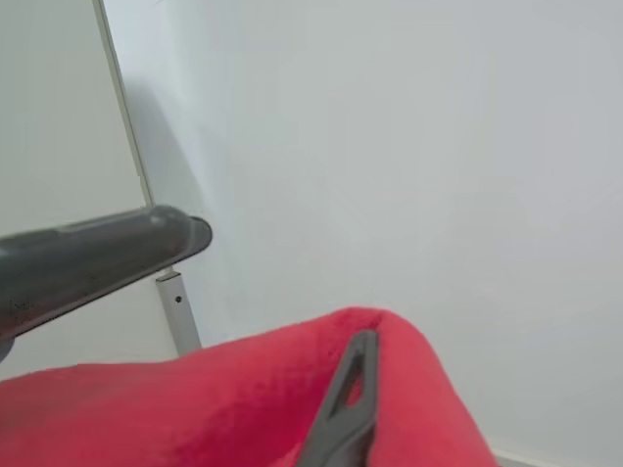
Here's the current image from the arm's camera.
Q: Less than 30 centimeters between the lens and the spot at pixel (444,3)? Reply YES or NO.
A: NO.
Q: In terms of distance to the camera, which is greater: the spot at pixel (582,234) or the spot at pixel (301,143)?
A: The spot at pixel (301,143).
Q: Quick one: the spot at pixel (590,258) nearer the lens than the spot at pixel (188,183)? Reply YES or NO.
A: YES.
Q: Give me the range from the camera to the spot at pixel (306,16).
A: 76.0 centimeters.
Q: Find the distance between the spot at pixel (544,175) and the camera.
A: 57.5 centimeters.
